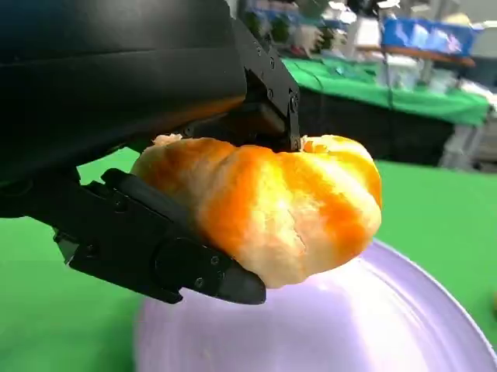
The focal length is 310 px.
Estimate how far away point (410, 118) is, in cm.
79.6
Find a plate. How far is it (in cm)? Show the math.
Position in the image: (373, 314)
Endpoints: (143, 306), (460, 306)
Size in pixels = 460 - 143 = 317 px
True size ~ 20.3 cm
Depth = focal length * true size / size in pixels = 310 * 20.3 / 317 = 19.9 cm
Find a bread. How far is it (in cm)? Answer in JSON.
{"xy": [292, 215], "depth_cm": 10.9}
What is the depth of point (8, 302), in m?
0.185
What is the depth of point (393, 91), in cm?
77.3
